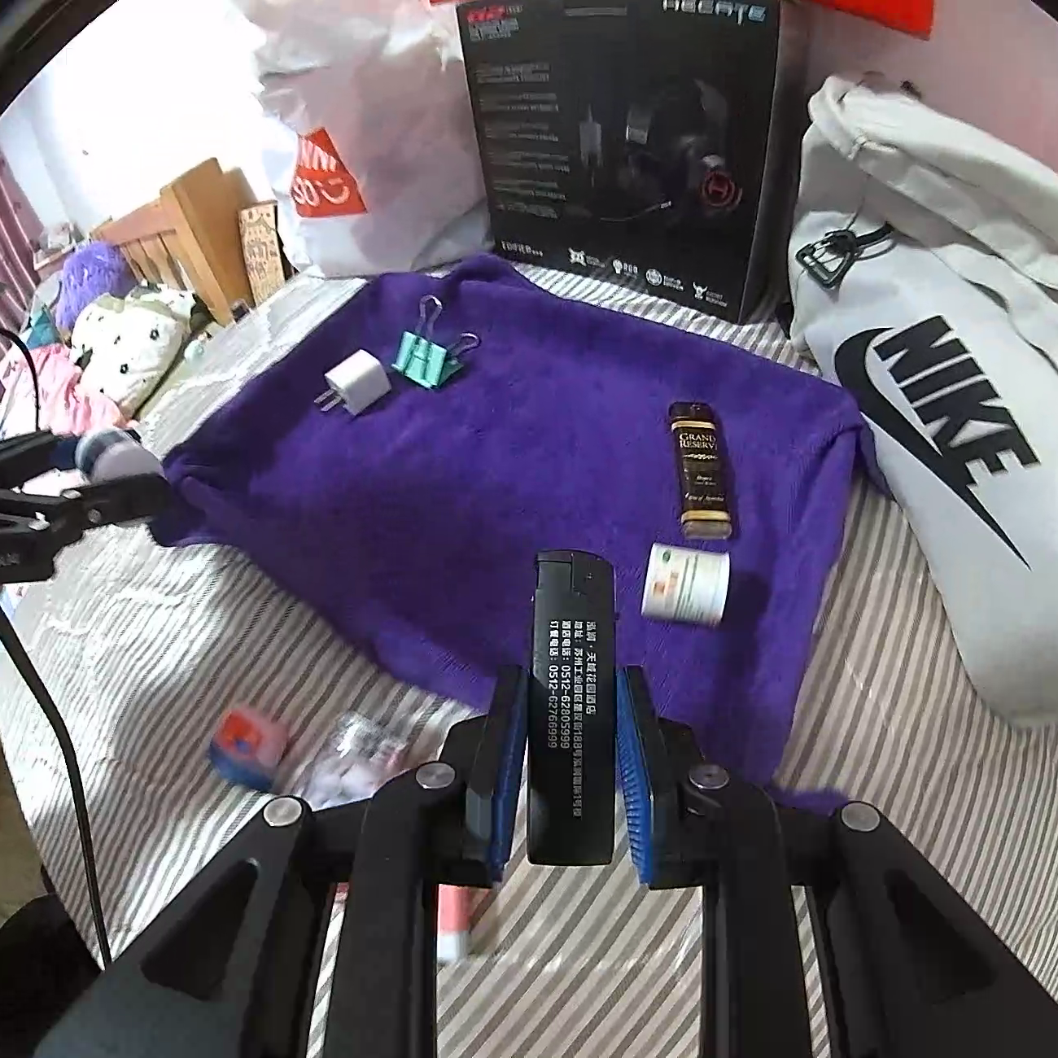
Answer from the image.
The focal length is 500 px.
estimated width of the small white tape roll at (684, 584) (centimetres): 3.2
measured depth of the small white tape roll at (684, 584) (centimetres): 18.6
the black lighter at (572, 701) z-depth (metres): 0.114
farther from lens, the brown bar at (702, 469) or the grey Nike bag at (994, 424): brown bar
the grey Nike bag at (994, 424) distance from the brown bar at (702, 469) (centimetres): 13.8
